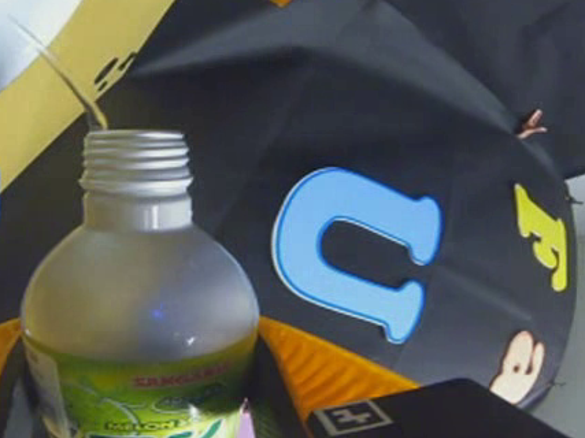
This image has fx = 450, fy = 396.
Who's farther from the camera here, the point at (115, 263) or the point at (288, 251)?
point at (288, 251)
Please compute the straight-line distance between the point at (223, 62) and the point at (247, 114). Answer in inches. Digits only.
4
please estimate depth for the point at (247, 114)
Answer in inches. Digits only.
24
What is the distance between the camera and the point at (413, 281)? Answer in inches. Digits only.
27
